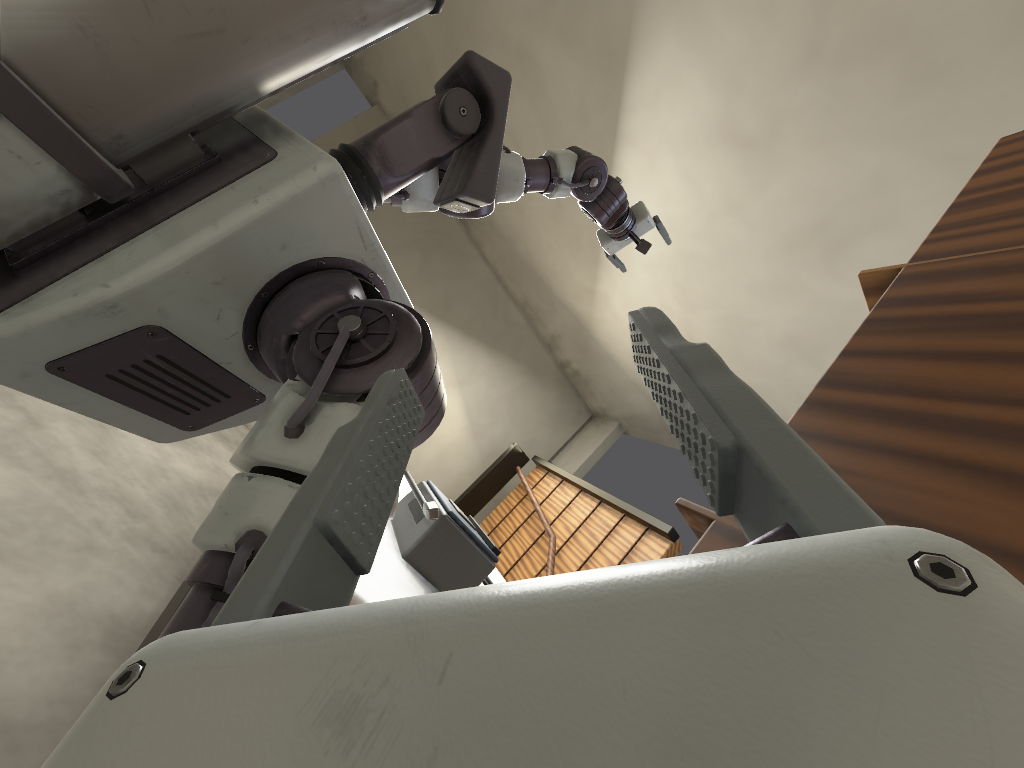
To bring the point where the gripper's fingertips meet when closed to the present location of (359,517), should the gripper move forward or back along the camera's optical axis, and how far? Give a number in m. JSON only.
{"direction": "back", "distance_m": 0.050}

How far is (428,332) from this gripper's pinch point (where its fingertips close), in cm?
14.9

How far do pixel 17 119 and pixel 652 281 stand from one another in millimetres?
2553

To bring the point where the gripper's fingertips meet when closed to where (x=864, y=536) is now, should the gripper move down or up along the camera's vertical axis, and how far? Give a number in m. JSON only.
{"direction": "down", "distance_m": 0.025}

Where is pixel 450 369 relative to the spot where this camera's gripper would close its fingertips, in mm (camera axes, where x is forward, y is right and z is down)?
(3671, -623, -138)

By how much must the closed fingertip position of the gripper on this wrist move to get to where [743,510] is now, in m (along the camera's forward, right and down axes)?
(-0.070, 0.044, 0.034)

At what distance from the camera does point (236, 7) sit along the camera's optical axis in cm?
21.4

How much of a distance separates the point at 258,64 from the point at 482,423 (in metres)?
3.824

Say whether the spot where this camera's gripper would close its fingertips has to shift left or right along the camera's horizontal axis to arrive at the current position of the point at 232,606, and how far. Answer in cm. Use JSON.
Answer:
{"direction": "left", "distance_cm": 5.4}

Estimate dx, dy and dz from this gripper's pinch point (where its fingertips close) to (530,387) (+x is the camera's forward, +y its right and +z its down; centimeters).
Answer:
(406.6, 20.4, 4.8)

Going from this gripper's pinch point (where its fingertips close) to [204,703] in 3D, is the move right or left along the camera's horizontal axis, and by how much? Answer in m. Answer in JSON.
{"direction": "left", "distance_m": 0.038}

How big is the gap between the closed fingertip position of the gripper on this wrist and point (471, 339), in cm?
379.0

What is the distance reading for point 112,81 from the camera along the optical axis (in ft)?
0.653

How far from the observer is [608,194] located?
0.702 meters

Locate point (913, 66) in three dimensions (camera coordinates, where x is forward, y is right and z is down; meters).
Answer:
(1.089, 1.156, -0.914)

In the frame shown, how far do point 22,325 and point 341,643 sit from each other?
1.043ft

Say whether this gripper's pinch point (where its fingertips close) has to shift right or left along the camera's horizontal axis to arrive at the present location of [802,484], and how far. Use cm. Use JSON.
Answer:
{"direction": "right", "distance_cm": 4.3}

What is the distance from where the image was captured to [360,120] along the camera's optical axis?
331.4cm

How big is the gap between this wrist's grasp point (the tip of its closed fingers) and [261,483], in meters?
0.163

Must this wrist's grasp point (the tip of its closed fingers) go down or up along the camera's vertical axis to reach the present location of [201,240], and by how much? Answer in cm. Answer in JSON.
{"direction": "up", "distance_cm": 8.1}
